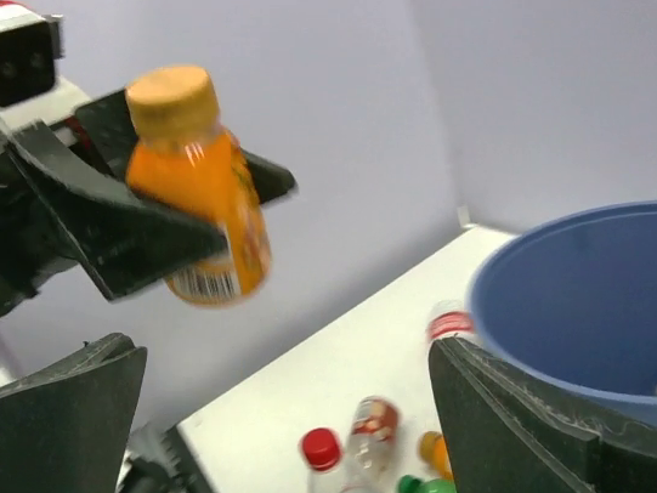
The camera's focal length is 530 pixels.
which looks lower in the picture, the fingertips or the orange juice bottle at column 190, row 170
The fingertips
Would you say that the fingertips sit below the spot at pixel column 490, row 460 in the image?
No
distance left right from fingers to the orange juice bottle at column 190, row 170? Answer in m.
0.044m left
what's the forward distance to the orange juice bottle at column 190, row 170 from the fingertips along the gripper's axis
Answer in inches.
Approximately 4.2in
